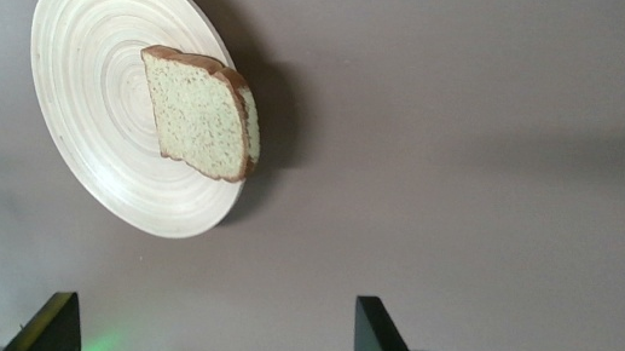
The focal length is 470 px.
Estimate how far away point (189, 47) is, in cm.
41.9
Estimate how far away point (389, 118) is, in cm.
36.8
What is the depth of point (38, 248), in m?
0.80
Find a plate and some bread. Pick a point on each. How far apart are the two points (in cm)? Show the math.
Plate: pixel (108, 6), depth ~ 45.5 cm
Bread: pixel (204, 109), depth ~ 39.5 cm
Gap in the image plane ~ 14.5 cm
Depth gap = 45.5 - 39.5 = 6.0 cm
Total distance = sqrt(gap in the image plane**2 + depth gap**2) = sqrt(14.5**2 + 6.0**2) = 15.7 cm
